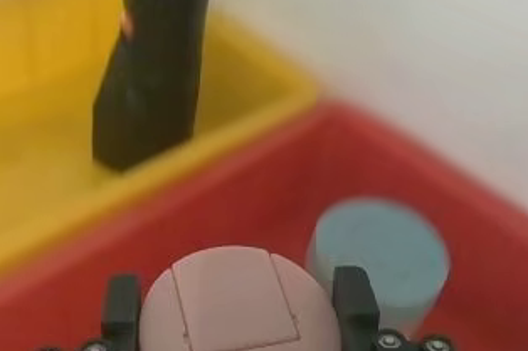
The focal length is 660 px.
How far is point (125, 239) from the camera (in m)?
0.251
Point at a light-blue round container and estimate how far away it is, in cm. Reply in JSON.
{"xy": [377, 252], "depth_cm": 23.5}
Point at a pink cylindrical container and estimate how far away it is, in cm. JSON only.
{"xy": [234, 333], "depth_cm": 15.6}
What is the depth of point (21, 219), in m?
0.337
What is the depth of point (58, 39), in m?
0.408
